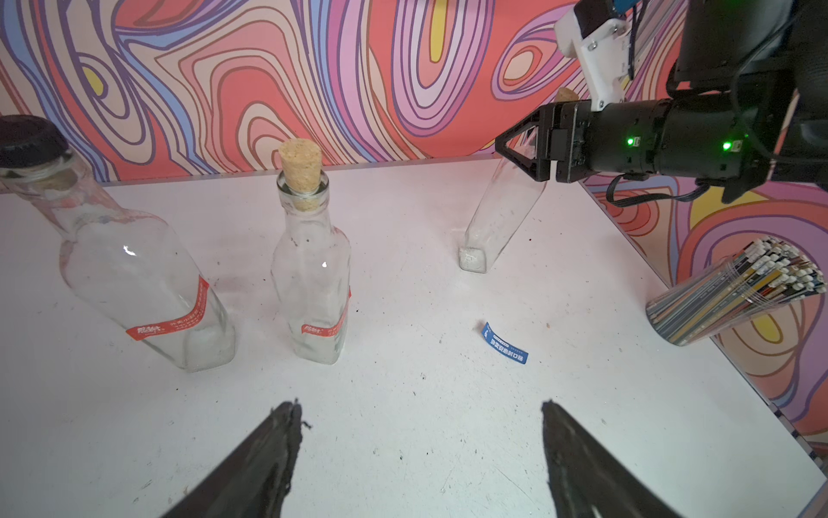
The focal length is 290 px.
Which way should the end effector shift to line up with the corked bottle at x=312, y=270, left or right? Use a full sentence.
Relative to the end effector, the corked bottle at x=312, y=270 falls on the left.
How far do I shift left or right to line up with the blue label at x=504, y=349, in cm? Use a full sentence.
To line the gripper up with the blue label at x=504, y=349, it needs to move 13.2 centimeters to the right.
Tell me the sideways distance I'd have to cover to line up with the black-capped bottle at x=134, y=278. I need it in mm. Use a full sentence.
Centering the tool tip on the black-capped bottle at x=134, y=278 calls for a sideways translation of 193 millimeters to the left.
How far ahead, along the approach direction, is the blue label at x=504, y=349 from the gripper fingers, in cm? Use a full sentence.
Projected onto the approach axis, the distance from the fingertips to the blue label at x=504, y=349 comes to 26.2 centimeters.
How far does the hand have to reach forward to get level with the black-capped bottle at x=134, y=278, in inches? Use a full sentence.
The fingertips would draw even with the black-capped bottle at x=134, y=278 after a forward move of 4.2 inches.
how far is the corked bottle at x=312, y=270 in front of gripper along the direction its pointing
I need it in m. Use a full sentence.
The approach depth from the fingertips to the corked bottle at x=312, y=270 is about 0.124 meters.
